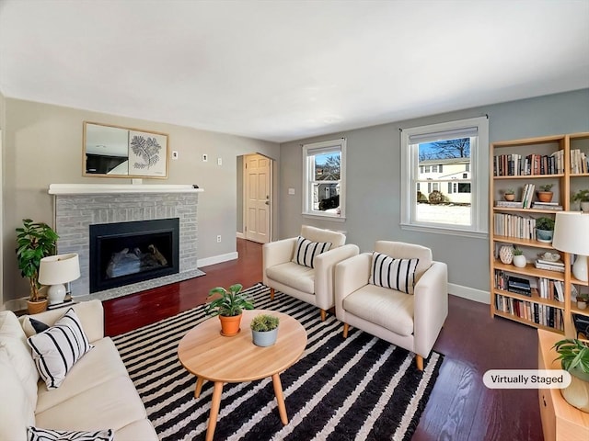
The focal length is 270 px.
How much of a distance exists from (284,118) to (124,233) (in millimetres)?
2746

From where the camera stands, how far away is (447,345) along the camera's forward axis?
2391 mm

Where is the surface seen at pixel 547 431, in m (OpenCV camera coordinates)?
(1.26, 1.05, 1.36)

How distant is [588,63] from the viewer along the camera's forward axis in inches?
84.0

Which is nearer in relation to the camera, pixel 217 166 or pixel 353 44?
pixel 353 44

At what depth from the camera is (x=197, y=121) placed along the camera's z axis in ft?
13.2

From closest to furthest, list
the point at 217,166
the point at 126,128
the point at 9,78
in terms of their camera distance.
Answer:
the point at 9,78 < the point at 126,128 < the point at 217,166

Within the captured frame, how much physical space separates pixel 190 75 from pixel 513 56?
2569 mm

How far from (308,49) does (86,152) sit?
3.18 meters

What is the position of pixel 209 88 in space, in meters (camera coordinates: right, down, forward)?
(-0.84, -1.30, 2.69)

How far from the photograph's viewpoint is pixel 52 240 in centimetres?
293

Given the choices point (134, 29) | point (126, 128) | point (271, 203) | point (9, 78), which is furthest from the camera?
point (271, 203)

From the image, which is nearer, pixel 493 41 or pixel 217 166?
pixel 493 41

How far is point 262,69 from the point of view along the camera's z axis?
2273mm

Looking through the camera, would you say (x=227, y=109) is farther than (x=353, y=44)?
Yes

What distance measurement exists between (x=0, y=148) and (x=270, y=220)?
4126mm

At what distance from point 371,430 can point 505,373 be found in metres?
1.24

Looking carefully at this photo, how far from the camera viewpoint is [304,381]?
1.92 meters

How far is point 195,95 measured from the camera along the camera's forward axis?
287 cm

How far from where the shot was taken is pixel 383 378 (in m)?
1.95

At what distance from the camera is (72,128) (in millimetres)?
3359

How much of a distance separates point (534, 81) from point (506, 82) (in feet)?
0.76

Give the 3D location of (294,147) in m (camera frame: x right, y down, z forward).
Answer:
(0.01, -1.48, 5.51)
